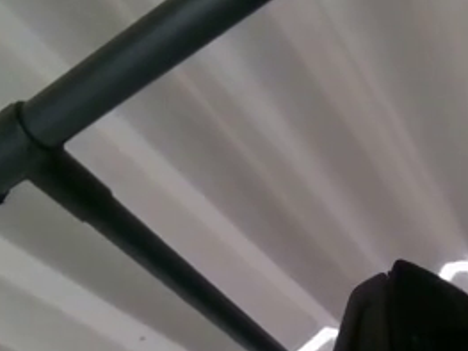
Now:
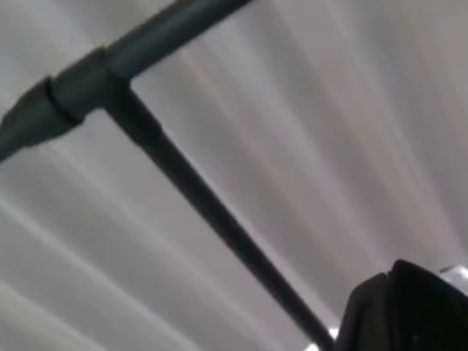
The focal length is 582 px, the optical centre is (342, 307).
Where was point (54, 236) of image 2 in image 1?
[20, 246]
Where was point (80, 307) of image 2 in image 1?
[57, 316]
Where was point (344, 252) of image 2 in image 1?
[338, 243]
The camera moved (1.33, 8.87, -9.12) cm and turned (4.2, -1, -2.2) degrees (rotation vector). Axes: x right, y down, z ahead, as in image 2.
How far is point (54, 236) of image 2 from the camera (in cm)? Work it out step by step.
In image 1: (20, 246)
Lens distortion: small
Corrected for the turn = (20, 246) rotated by (-4.2, 1, 2.2) degrees = (37, 277)
Disparity in y = 277 − 236 = 41 px
Pixels from centre = 277 − 307 = -30 px
Depth = (focal length × move down − pixels from centre × move ahead) ÷ disparity = (582 × 8.87 − (-30) × (-9.12)) ÷ 41 = (5162.34 − 273.6) ÷ 41 = 4888.74 ÷ 41 = 119.2 cm
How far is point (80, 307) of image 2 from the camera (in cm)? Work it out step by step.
In image 1: (57, 316)
Lens distortion: small
Corrected for the turn = (57, 316) rotated by (-4.2, 1, 2.2) degrees = (68, 348)
Disparity in y = 348 − 307 = 41 px
Pixels from centre = 348 − 307 = 41 px
Depth = (focal length × move down − pixels from centre × move ahead) ÷ disparity = (582 × 8.87 − 41 × (-9.12)) ÷ 41 = (5162.34 − (-373.92)) ÷ 41 = 5536.26 ÷ 41 = 135.0 cm
